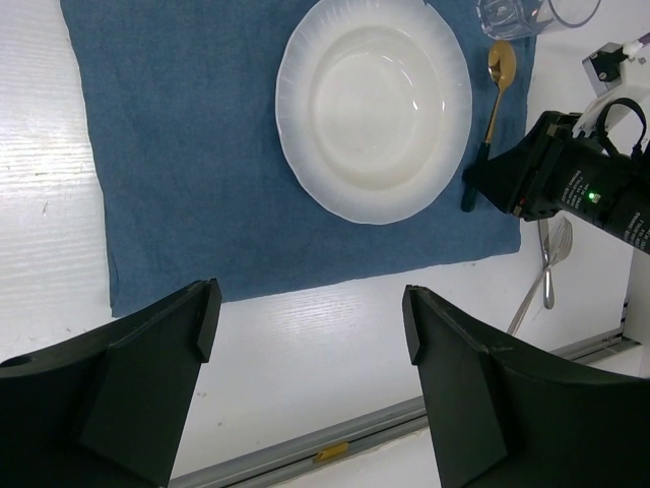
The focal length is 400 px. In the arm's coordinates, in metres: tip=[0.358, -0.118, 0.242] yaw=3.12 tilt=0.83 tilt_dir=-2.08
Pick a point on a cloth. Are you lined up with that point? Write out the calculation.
Cloth: at (206, 200)
Where the gripper would land, going straight down: (204, 226)
Gap right in the image ≈ 0.003 m
Gap up in the image ≈ 0.022 m
Image right, in the arm's axes = (cos(yaw), sin(yaw)) = (cos(3.12), sin(3.12)) = (-1.000, 0.022)
Image up, in the arm's axes = (-sin(yaw), cos(yaw)) = (-0.022, -1.000)
Move = gap right × image right + gap up × image up = 0.003 × (-1.000, 0.022) + 0.022 × (-0.022, -1.000) = (-0.003, -0.022) m
New position = tip + move = (0.358, -0.118) + (-0.003, -0.022) = (0.355, -0.140) m
Length of the move = √((-0.003)² + (-0.022)²) = 0.022 m
Lined up (within 0.02 m)? 0.022 ≥ 0.02, so no
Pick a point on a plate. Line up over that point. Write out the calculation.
Plate: at (373, 90)
Where the gripper would land, going straight down: (204, 226)
Gap right in the image ≈ 0.162 m
Gap up in the image ≈ 0.125 m
Image right, in the arm's axes = (cos(yaw), sin(yaw)) = (cos(3.12), sin(3.12)) = (-1.000, 0.022)
Image up, in the arm's axes = (-sin(yaw), cos(yaw)) = (-0.022, -1.000)
Move = gap right × image right + gap up × image up = 0.162 × (-1.000, 0.022) + 0.125 × (-0.022, -1.000) = (-0.165, -0.121) m
New position = tip + move = (0.358, -0.118) + (-0.165, -0.121) = (0.193, -0.239) m
Length of the move = √((-0.165)² + (-0.121)²) = 0.205 m
Lined up before the move (within 0.02 m)? 0.205 ≥ 0.02, so no
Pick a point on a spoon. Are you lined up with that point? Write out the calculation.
Spoon: at (502, 60)
Where the gripper would land, going straight down: (204, 226)
Gap right in the image ≈ 0.319 m
Gap up in the image ≈ 0.169 m
Image right, in the arm's axes = (cos(yaw), sin(yaw)) = (cos(3.12), sin(3.12)) = (-1.000, 0.022)
Image up, in the arm's axes = (-sin(yaw), cos(yaw)) = (-0.022, -1.000)
Move = gap right × image right + gap up × image up = 0.319 × (-1.000, 0.022) + 0.169 × (-0.022, -1.000) = (-0.323, -0.162) m
New position = tip + move = (0.358, -0.118) + (-0.323, -0.162) = (0.035, -0.280) m
Length of the move = √((-0.323)² + (-0.162)²) = 0.361 m
Lined up (within 0.02 m)? 0.361 ≥ 0.02, so no
